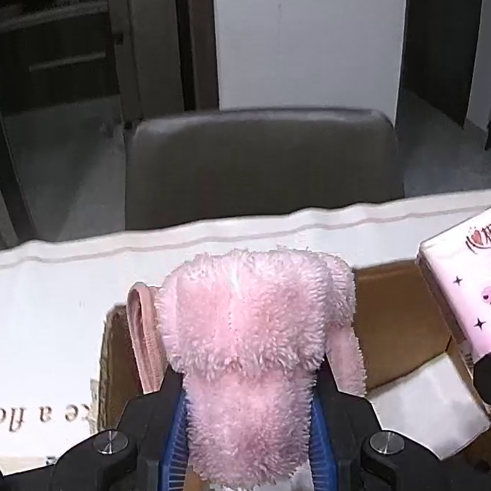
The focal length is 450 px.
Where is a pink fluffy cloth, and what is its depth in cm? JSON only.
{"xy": [250, 324], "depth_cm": 10.1}
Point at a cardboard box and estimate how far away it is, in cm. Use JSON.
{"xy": [399, 324], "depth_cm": 27.8}
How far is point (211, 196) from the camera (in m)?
0.573
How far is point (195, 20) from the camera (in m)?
1.119
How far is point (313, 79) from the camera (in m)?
1.280
